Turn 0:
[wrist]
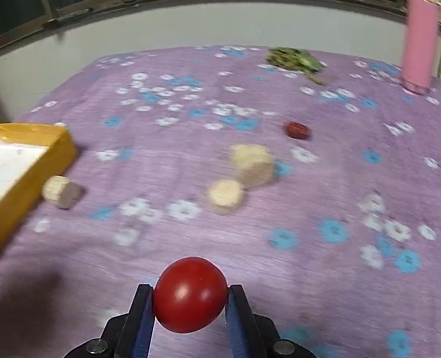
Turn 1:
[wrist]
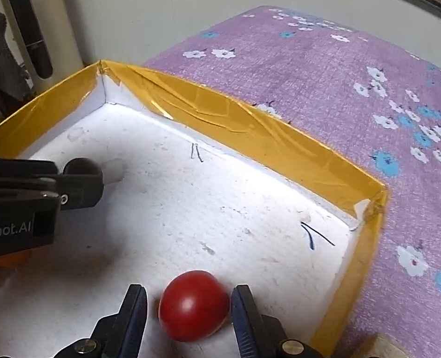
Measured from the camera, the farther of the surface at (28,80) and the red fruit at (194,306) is the surface at (28,80).
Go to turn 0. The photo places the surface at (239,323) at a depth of 9 centimetres.
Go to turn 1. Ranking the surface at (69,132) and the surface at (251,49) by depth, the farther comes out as the surface at (251,49).
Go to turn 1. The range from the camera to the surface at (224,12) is 113 centimetres.
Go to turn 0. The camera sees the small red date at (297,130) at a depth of 31 centimetres.
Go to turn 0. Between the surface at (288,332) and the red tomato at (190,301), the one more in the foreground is the red tomato at (190,301).
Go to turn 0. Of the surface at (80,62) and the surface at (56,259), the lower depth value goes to the surface at (56,259).
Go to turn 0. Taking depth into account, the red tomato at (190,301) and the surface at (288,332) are 10 centimetres apart.
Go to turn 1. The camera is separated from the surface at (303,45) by 33 centimetres.
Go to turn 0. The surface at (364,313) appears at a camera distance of 16 centimetres.
